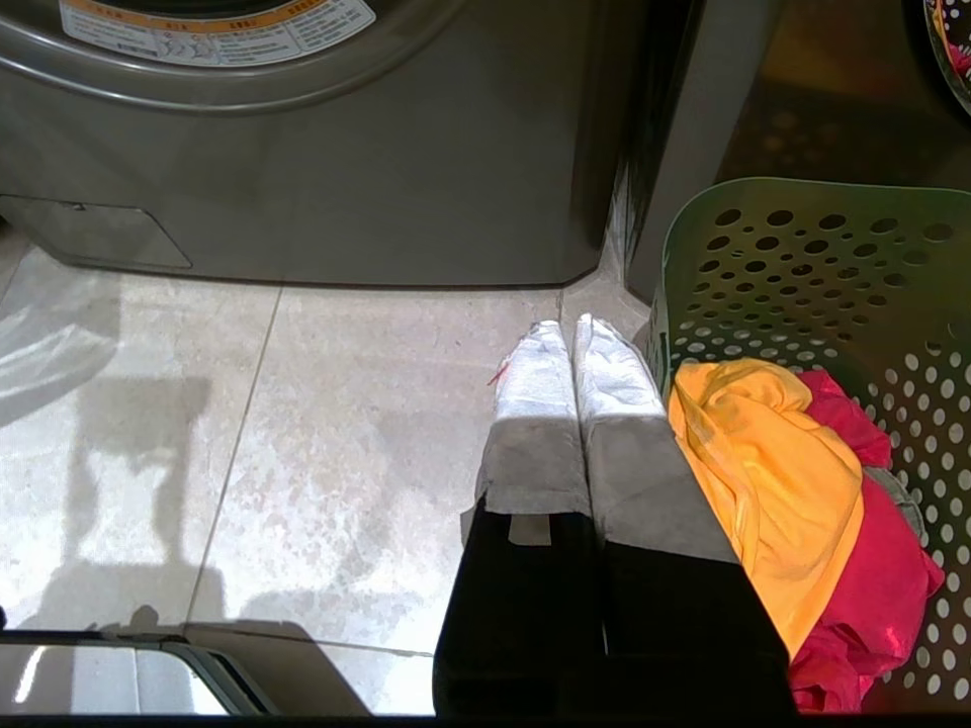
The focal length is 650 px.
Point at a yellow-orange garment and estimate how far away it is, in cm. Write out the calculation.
Location: (776, 466)
Edges: (721, 363), (836, 581)
Size in pixels = √((836 - 721)² + (581 - 363)²) = 246 px
Actual size ≈ 20.5 cm
Distance = focal length · actual size / size in pixels = 650 · 20.5 / 246 = 54.2 cm
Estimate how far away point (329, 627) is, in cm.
63.5
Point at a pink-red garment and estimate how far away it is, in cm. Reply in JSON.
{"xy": [861, 640], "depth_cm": 52.2}
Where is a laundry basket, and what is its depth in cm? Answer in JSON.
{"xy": [897, 286], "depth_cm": 54.9}
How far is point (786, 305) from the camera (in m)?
0.599
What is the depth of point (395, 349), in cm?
75.7
